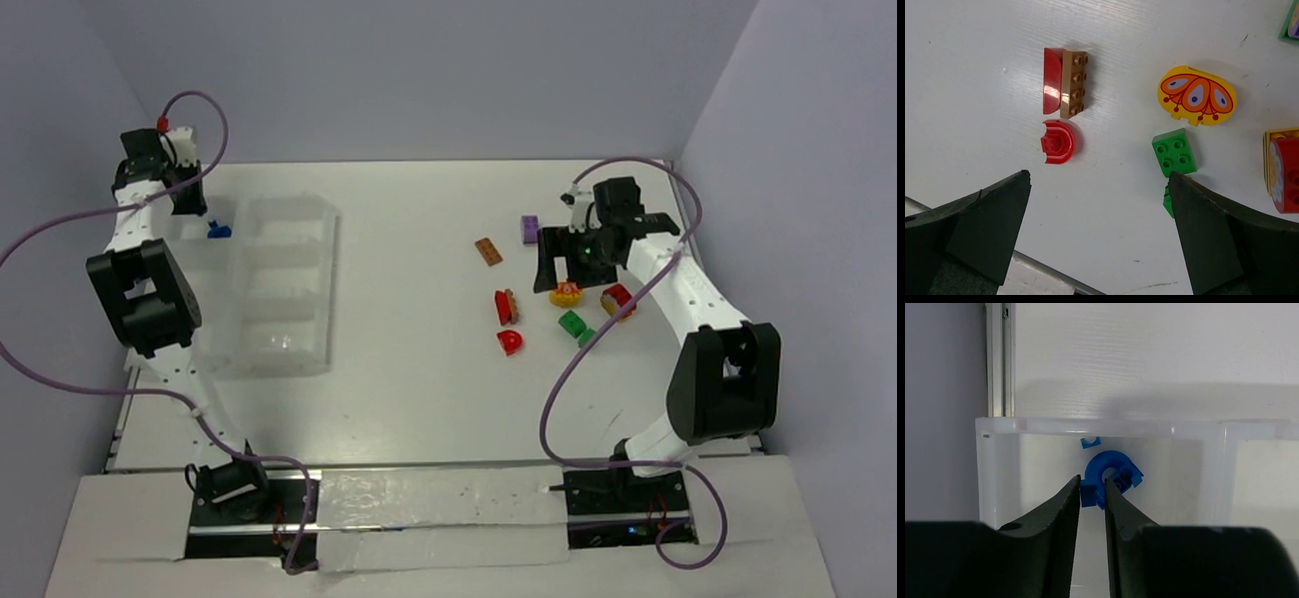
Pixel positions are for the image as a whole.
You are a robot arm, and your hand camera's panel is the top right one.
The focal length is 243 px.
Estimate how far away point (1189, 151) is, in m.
0.23
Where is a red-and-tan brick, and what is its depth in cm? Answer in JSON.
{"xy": [1066, 83], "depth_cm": 22.5}
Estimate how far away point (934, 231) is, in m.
0.07
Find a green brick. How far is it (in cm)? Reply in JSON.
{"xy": [1175, 151], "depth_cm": 23.1}
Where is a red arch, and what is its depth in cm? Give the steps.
Pixel: (1058, 141)
Endpoints: (1058, 120), (1058, 164)
Apparent size = 164 − 120 = 44 px
Actual size ≈ 5.0 cm
Depth = focal length × actual size ÷ apparent size = 243 × 5.0 ÷ 44 = 27.6 cm
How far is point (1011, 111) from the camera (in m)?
0.29
